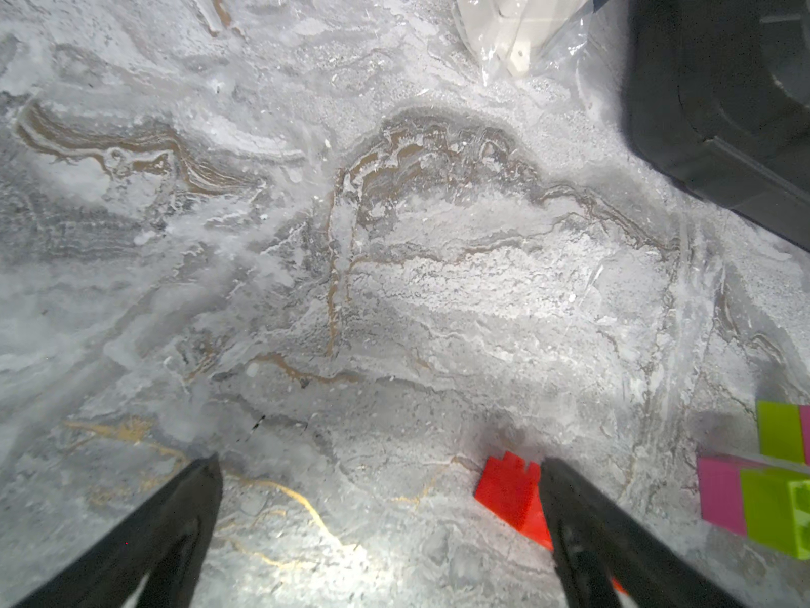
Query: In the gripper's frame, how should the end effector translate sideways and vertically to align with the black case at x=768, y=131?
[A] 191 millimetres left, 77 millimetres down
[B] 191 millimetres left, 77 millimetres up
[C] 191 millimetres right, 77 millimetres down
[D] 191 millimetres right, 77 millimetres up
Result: D
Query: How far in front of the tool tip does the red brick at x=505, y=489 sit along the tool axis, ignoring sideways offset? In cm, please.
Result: 2.9 centimetres
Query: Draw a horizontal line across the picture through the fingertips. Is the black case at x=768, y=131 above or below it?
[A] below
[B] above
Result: B
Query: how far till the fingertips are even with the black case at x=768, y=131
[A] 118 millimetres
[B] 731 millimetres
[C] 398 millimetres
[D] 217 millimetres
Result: A
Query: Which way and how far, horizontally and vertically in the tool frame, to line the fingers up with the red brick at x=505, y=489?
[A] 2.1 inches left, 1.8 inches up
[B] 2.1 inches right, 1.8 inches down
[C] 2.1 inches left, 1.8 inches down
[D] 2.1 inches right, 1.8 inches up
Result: B
